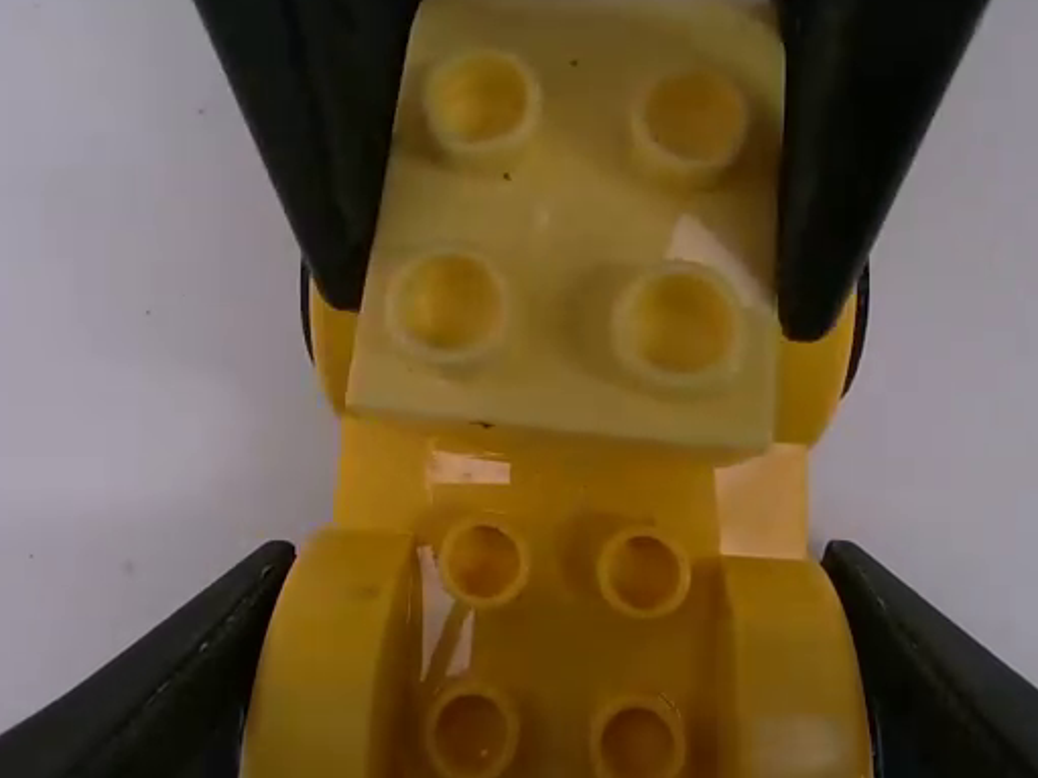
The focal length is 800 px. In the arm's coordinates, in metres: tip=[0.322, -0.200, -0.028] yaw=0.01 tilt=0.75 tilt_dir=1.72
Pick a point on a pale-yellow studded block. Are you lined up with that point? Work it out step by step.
Pale-yellow studded block: pixel (571, 275)
Where the gripper would land if it went straight down: (549, 590)
Offset right in the picture ≈ 0.007 m
Offset up in the picture ≈ 0.027 m
Picture right, in the arm's axes = (cos(yaw), sin(yaw)) = (cos(0.01), sin(0.01)) = (1.000, 0.010)
Picture up, in the arm's axes = (-sin(yaw), cos(yaw)) = (-0.010, 1.000)
Move = offset right × picture right + offset up × picture up = 0.007 × (1.000, 0.010) + 0.027 × (-0.010, 1.000) = (0.007, 0.027) m
Goal = tip + move = (0.322, -0.200) + (0.007, 0.027) = (0.329, -0.173) m
Distance to move = √(0.007² + 0.027²) = 0.028 m
Lined up (within 0.02 m)? 0.028 ≥ 0.02, so no
